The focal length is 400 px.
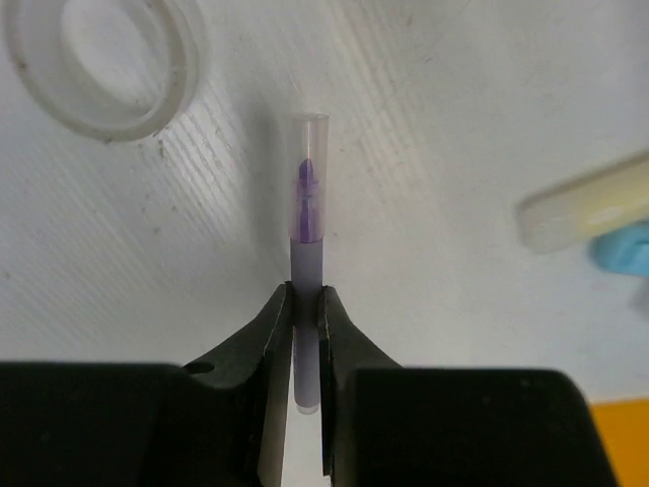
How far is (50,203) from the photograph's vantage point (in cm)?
14.9

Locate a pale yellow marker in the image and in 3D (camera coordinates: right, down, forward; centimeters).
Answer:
(583,203), at (10.7, -1.9, 16.2)

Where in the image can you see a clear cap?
(307,203)

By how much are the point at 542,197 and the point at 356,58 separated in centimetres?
9.6

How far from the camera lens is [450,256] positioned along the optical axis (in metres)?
0.174

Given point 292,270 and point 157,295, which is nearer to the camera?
point 292,270

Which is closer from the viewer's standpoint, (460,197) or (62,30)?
(62,30)

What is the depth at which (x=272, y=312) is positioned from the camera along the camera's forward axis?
0.365ft

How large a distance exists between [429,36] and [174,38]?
85 millimetres

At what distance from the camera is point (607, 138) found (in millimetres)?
156

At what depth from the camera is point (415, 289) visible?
0.594 ft

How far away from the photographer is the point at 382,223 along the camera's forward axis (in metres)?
0.165

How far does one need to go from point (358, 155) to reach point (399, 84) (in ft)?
0.094

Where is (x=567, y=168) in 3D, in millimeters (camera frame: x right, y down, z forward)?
(99, -33, 160)

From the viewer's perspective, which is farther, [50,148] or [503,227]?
[503,227]

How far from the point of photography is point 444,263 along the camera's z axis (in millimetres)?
176

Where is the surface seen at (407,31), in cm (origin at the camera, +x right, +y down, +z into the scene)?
(2.8, -7.4, 13.3)

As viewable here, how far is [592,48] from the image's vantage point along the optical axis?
0.140 m

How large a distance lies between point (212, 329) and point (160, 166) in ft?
0.249
